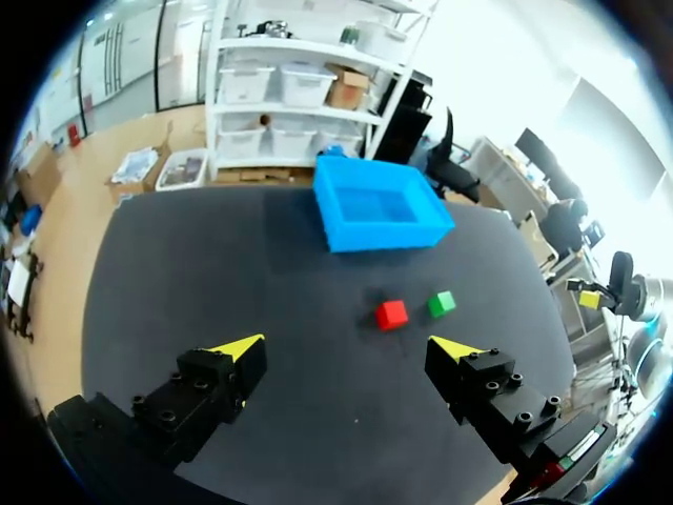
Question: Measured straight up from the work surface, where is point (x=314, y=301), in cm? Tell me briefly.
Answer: Relative to the work surface, the height of point (x=314, y=301) is 0.0 centimeters.

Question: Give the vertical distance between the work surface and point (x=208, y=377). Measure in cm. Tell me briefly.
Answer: Relative to the work surface, the height of point (x=208, y=377) is 18.6 centimeters.

